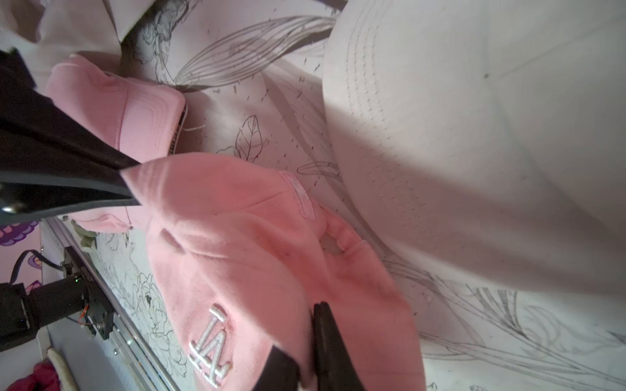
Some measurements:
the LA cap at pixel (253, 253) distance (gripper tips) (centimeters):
3.6
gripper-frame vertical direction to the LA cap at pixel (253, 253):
up
